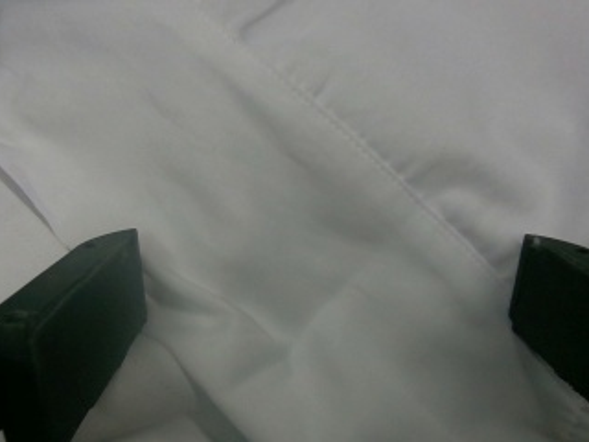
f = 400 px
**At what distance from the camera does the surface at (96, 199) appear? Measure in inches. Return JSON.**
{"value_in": 4.4}

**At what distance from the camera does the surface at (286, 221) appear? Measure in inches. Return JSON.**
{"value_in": 4.4}

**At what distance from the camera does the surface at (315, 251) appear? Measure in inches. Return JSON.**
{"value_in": 4.3}

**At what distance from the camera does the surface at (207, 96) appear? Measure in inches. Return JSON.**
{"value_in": 4.8}

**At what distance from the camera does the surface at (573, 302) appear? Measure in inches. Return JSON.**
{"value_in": 3.0}

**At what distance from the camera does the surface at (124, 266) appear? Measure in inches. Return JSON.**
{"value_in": 3.2}

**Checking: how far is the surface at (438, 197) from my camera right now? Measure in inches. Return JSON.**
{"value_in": 4.3}

